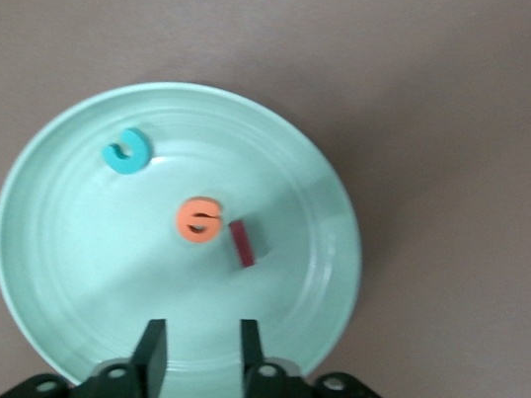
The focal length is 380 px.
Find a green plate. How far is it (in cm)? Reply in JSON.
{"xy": [56, 301], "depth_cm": 22.6}
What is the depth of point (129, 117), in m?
0.197
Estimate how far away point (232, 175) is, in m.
0.210
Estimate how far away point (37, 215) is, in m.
0.212
